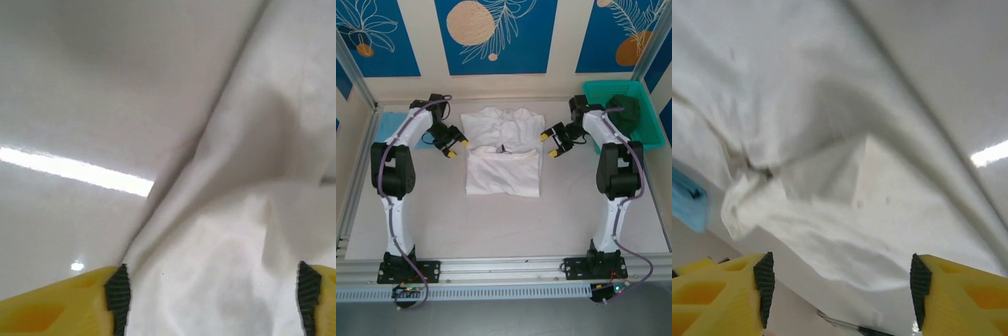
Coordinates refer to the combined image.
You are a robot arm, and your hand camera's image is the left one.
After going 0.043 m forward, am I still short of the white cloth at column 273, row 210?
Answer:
yep
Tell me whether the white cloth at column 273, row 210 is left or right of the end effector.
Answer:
right
